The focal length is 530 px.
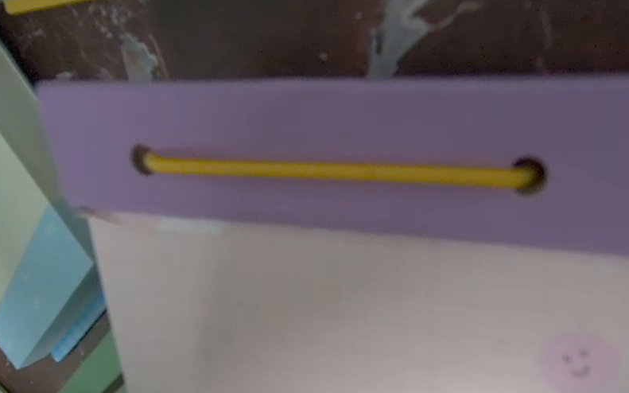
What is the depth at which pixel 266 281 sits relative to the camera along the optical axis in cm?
8.4

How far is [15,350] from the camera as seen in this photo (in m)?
0.190

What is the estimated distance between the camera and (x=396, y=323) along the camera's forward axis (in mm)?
76

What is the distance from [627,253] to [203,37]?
0.086 metres

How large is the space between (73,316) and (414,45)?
0.135m

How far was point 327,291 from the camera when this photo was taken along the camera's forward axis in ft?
0.261

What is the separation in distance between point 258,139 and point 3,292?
137 mm

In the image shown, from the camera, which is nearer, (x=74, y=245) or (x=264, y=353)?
(x=264, y=353)

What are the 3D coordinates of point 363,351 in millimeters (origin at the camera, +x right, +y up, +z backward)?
(8, -22, -80)

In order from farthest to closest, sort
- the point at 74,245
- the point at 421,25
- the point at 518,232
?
the point at 74,245
the point at 421,25
the point at 518,232

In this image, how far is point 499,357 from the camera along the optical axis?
2.76 inches

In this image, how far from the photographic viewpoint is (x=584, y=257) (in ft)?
0.204

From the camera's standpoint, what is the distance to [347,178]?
71mm

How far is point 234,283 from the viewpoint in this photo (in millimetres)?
87

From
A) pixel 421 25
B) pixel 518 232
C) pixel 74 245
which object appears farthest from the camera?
pixel 74 245

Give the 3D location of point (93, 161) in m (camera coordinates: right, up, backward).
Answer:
(-0.034, 0.004, -0.091)

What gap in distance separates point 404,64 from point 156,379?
6.9cm

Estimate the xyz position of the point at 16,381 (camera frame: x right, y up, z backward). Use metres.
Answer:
(-0.130, -0.078, -0.245)

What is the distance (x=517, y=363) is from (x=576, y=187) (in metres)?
0.025

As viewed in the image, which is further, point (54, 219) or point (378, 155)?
point (54, 219)

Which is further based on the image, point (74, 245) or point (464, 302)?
point (74, 245)

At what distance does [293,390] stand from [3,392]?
224mm

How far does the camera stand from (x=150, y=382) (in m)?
0.101
